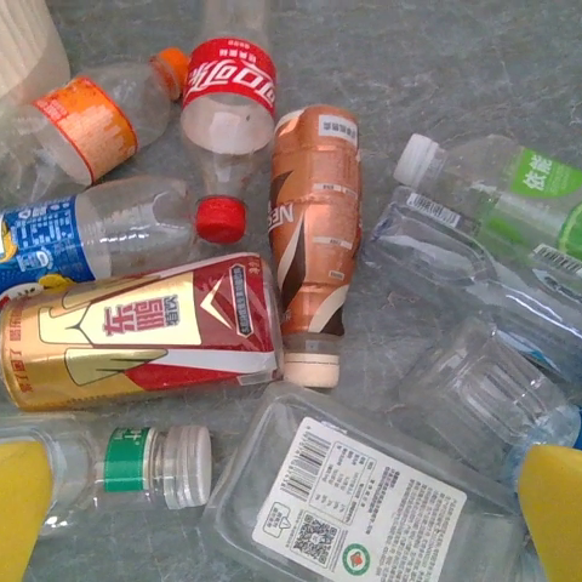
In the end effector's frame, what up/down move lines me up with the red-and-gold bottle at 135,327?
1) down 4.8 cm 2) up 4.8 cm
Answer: 1
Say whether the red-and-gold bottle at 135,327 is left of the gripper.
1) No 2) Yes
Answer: 2
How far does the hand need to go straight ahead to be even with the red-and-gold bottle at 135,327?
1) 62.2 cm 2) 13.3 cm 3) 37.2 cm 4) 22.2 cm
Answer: 2
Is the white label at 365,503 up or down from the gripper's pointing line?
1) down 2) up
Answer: 1
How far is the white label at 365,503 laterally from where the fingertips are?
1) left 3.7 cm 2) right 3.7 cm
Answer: 2
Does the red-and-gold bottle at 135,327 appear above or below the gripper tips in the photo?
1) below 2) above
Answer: 2
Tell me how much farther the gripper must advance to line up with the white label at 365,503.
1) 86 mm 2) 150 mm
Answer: 1
